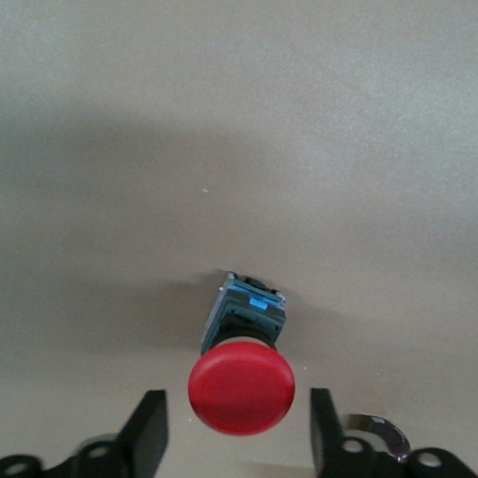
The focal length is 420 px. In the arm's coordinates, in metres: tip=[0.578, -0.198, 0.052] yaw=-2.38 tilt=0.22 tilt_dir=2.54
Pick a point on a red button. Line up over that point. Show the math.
Red button: pixel (241, 383)
Going straight down, the gripper lands at: (238, 410)
Offset right in the picture: about 0.002 m
Offset up in the picture: about 0.021 m
Picture right, in the arm's axes = (cos(yaw), sin(yaw)) = (cos(-2.38), sin(-2.38)) = (-0.724, -0.690)
Picture up, in the arm's axes = (-sin(yaw), cos(yaw)) = (0.690, -0.724)
Move = offset right * picture right + offset up * picture up = 0.002 * (-0.724, -0.690) + 0.021 * (0.690, -0.724) = (0.013, -0.017) m
New position = tip + move = (0.578, -0.198) + (0.013, -0.017) = (0.591, -0.215) m
Distance to move = sqrt(0.013^2 + (-0.017)^2) = 0.021 m
Lined up already (within 0.02 m)? 0.021 >= 0.02, so no
